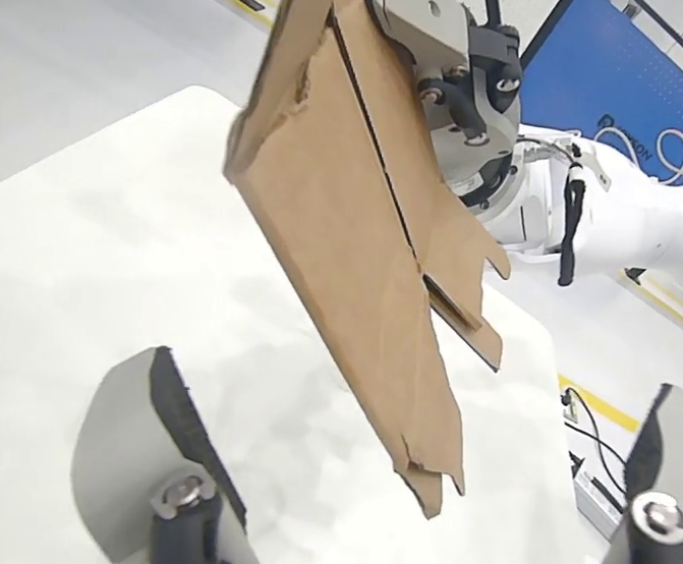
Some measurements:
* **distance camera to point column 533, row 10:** 262 cm
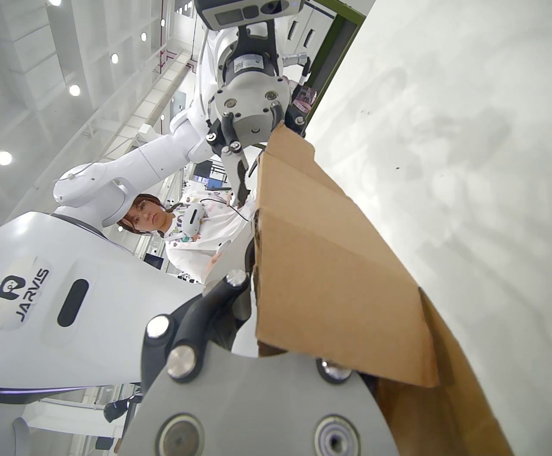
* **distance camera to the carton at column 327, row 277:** 7 cm
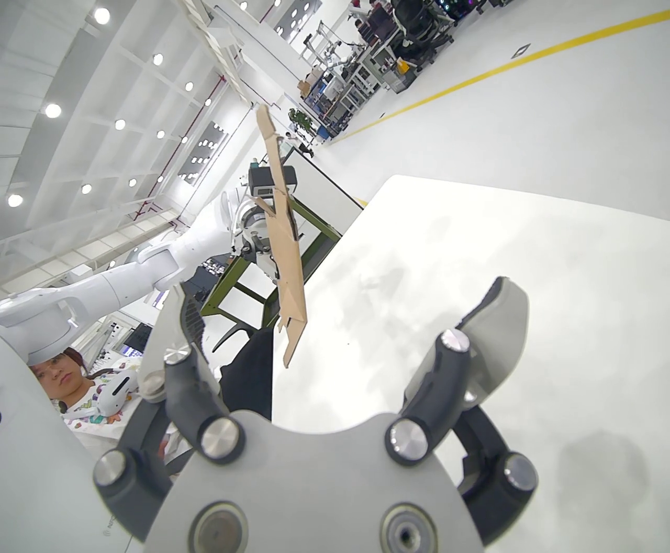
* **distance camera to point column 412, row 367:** 31 cm
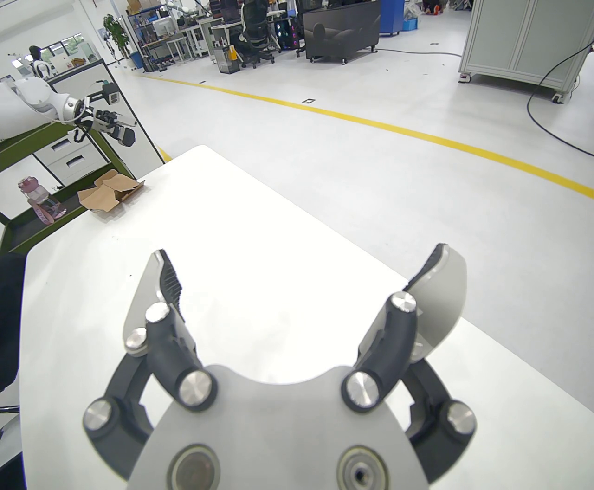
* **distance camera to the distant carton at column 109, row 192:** 58 cm
